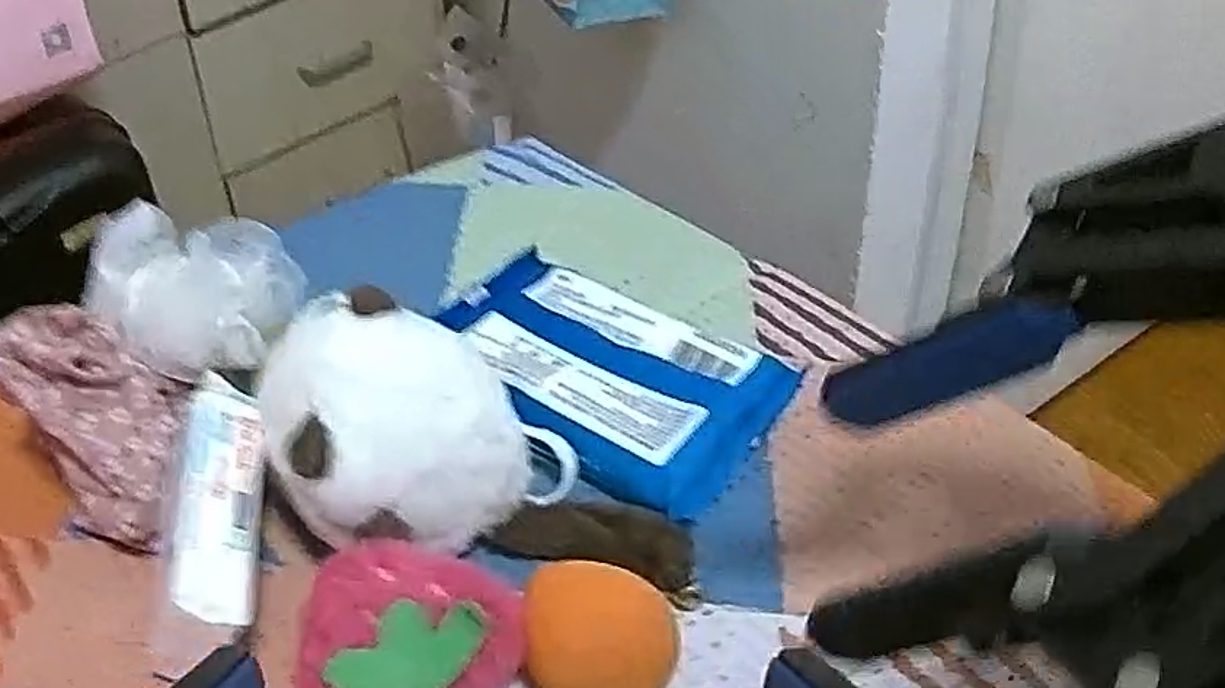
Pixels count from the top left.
[request] Tell me how wide the white plush near column 405, row 400 is. Answer in mm. Roughly is fine.
[reply] Somewhere near 75 mm.
[request] Between the ball near column 600, row 630 and the fluffy pink strawberry plush near column 405, row 643, how far is it? Answer in mm. Roughly is fine.
[reply] That's roughly 50 mm.
[request] Can you see whether the ball near column 600, row 630 or the blue wipes pack near column 664, row 406 is farther from the camera?
[reply] The farther one is the blue wipes pack.
[request] I want to know how far the fluffy pink strawberry plush near column 405, row 643 is from the camera. Answer in mm. Roughly is fine.
[reply] The camera is 269 mm from the fluffy pink strawberry plush near column 405, row 643.
[request] How far are the blue wipes pack near column 664, row 406 and the white plush near column 405, row 400 from each other? Answer in mm. Roughly is fine.
[reply] Estimated: 97 mm.
[request] How far back from the lens is the white plush near column 405, row 400? Answer in mm. Roughly is fine.
[reply] Estimated at 298 mm.
